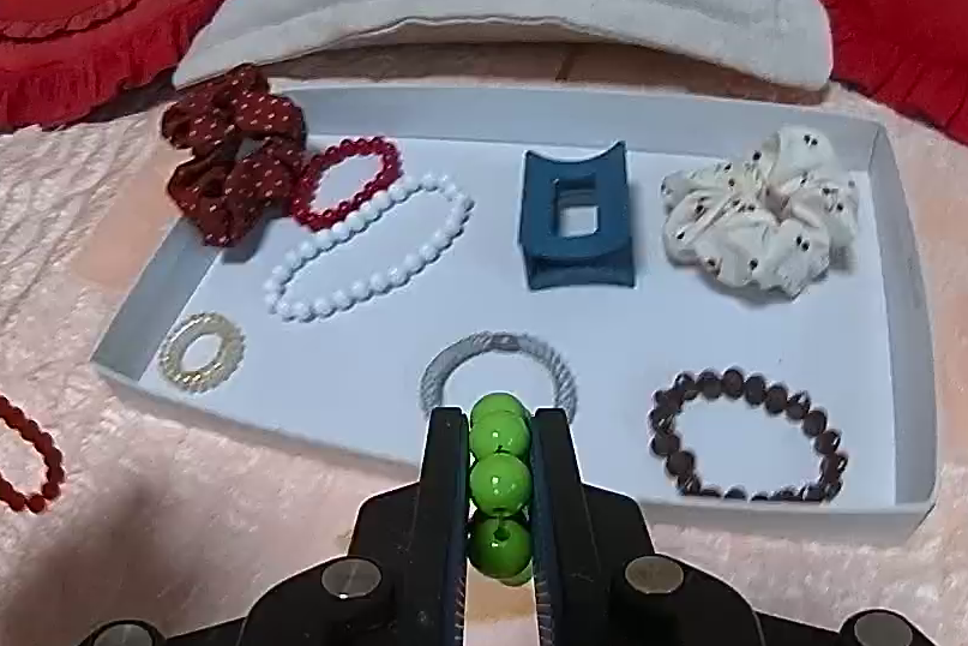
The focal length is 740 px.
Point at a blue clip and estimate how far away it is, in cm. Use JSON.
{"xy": [603, 255], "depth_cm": 31.9}
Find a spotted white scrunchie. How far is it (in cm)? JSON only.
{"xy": [763, 222], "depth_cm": 29.0}
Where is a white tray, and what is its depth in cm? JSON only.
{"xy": [330, 386], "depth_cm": 30.6}
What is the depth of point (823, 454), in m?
0.24
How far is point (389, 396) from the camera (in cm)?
29.6
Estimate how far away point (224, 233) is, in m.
0.35
